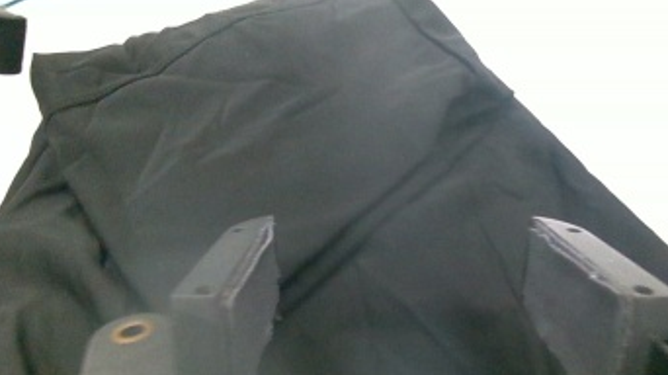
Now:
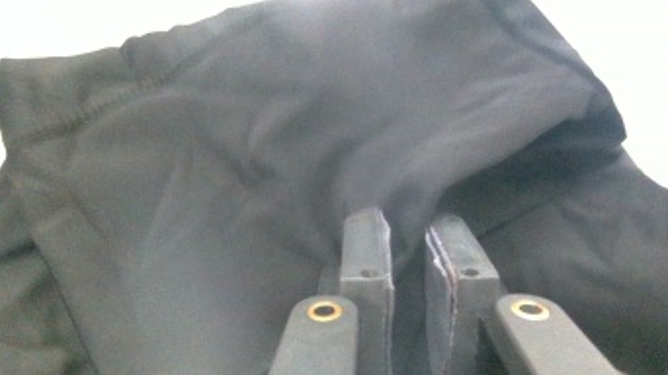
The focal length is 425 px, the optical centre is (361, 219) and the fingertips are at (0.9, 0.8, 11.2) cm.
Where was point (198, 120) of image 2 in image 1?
[182, 97]
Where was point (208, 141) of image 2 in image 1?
[189, 112]
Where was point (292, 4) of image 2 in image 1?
[255, 10]
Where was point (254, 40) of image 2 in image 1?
[226, 39]
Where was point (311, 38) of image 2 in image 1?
[269, 38]
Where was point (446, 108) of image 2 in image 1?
[368, 90]
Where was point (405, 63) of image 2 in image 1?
[338, 56]
